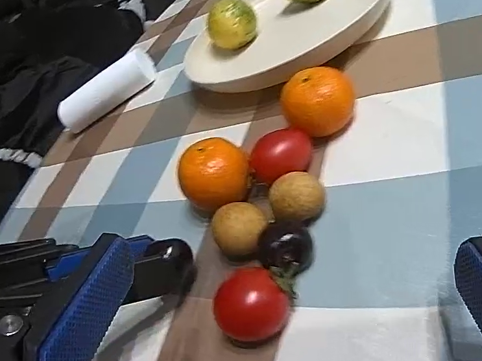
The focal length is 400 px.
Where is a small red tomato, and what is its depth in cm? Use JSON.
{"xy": [287, 150], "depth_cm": 20.0}
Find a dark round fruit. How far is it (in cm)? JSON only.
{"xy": [283, 246], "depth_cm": 16.0}
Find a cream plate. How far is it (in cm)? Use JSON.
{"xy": [298, 35], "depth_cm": 33.0}
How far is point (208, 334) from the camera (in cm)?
16.3
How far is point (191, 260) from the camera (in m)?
0.180
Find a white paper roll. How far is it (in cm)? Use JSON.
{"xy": [132, 74], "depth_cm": 40.7}
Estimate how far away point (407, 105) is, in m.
0.213
